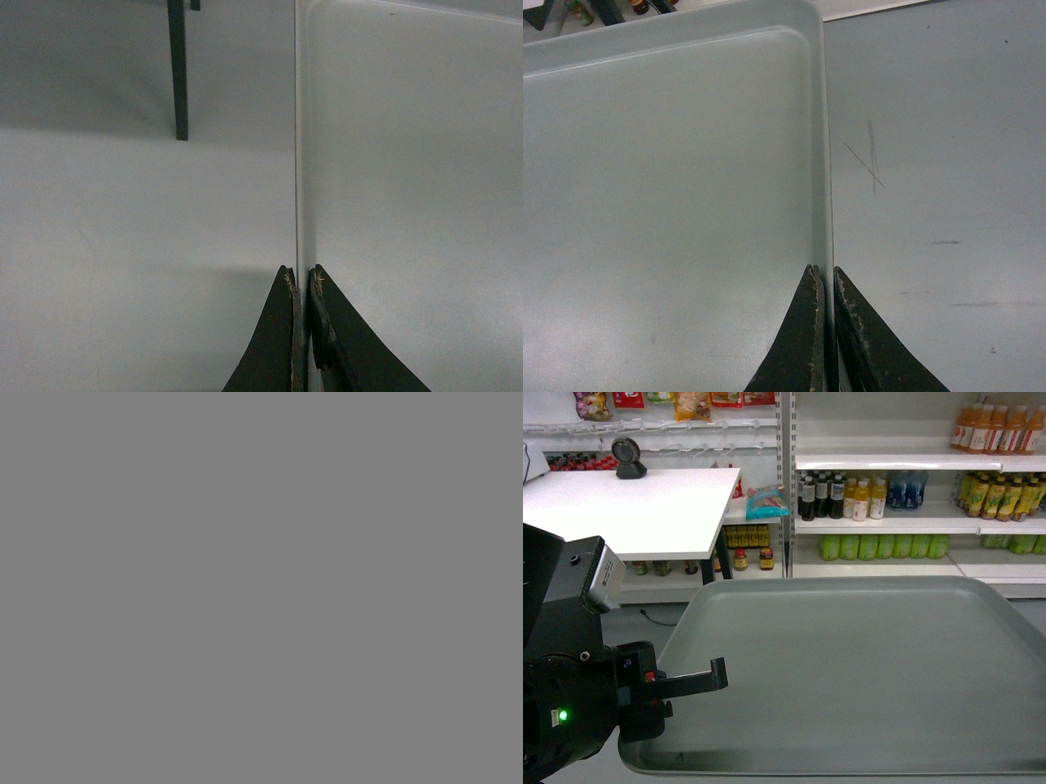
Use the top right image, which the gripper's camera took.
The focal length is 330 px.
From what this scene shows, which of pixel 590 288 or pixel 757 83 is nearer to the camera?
pixel 590 288

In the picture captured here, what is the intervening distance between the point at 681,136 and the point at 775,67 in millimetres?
57

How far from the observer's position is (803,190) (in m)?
0.127

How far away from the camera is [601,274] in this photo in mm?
126

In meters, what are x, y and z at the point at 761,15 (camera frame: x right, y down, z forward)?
(-0.015, -0.096, 0.167)

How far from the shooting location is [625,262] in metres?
0.126

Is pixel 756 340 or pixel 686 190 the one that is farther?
pixel 686 190

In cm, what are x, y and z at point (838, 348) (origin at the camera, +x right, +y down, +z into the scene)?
(1.3, 3.8, 8.5)

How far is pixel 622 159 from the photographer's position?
15.5cm

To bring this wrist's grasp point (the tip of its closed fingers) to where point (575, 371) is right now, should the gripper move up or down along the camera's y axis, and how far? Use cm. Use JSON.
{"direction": "down", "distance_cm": 3.6}

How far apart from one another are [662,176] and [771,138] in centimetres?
5.1

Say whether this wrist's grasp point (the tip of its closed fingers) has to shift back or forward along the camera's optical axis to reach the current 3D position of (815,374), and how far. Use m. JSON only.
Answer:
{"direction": "back", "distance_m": 0.040}

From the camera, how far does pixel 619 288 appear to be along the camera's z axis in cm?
12.2

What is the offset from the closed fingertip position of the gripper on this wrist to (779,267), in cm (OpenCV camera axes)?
(-1.3, 0.0, 1.1)

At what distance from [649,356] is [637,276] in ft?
0.097

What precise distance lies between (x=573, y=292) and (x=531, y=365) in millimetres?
27

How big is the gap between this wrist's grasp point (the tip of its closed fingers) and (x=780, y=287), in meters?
0.016

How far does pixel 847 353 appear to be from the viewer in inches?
3.10

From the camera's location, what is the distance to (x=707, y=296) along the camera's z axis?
114 mm

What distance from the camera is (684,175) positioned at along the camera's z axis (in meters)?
0.142

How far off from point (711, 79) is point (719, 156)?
51 mm

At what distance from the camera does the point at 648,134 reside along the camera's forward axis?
159 millimetres

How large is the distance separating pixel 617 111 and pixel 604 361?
0.124 meters

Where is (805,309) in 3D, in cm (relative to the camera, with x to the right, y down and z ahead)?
(0.4, 2.6, 7.8)

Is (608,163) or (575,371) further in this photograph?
(608,163)
